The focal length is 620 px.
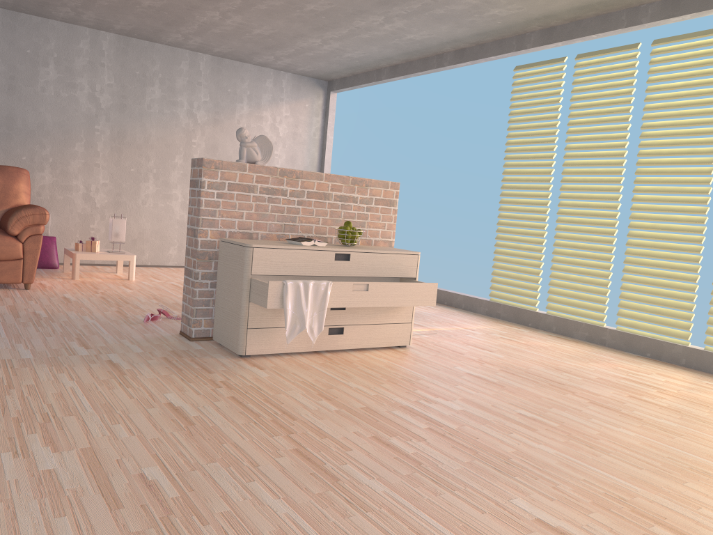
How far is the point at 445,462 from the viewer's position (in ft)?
6.97

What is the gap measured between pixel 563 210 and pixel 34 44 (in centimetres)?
530

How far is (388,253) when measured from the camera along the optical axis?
3.74 m

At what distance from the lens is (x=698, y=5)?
4073mm

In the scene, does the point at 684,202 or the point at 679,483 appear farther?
the point at 684,202

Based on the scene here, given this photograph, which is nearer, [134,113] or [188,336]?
[188,336]

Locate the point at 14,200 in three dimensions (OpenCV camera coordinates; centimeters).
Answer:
(-293, -57, 528)

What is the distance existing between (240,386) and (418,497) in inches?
47.2

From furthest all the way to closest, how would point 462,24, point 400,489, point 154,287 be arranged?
point 154,287 → point 462,24 → point 400,489

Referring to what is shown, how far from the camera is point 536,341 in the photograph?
4.53m

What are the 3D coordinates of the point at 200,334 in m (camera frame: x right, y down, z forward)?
(-0.91, 0.39, 3.61)

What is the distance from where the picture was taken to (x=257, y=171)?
3686mm

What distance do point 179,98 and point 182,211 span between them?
4.17 ft

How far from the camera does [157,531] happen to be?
1532 mm

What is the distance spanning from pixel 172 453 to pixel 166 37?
5.58 m

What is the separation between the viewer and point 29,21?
6.08 m

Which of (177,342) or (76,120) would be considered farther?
(76,120)

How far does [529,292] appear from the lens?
5239mm

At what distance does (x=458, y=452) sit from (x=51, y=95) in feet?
19.2

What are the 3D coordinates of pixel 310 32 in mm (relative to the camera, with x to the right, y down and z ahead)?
(-430, -2216, 5824)

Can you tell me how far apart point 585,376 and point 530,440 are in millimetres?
1326

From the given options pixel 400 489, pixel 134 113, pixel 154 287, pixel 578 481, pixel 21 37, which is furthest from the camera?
pixel 134 113

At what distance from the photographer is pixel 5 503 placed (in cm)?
160
